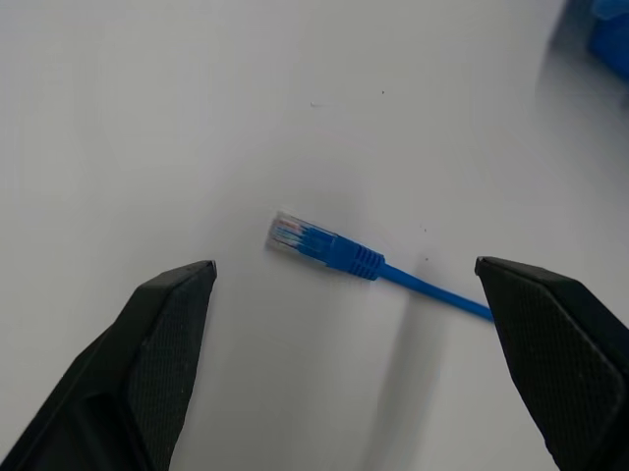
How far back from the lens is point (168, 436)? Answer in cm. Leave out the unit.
7.0
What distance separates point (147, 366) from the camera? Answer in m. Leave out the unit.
0.063
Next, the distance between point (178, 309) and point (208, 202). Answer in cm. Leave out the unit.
6.0
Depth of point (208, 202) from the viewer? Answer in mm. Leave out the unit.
129
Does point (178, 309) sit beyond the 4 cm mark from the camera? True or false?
True
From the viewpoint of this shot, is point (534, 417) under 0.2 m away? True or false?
True
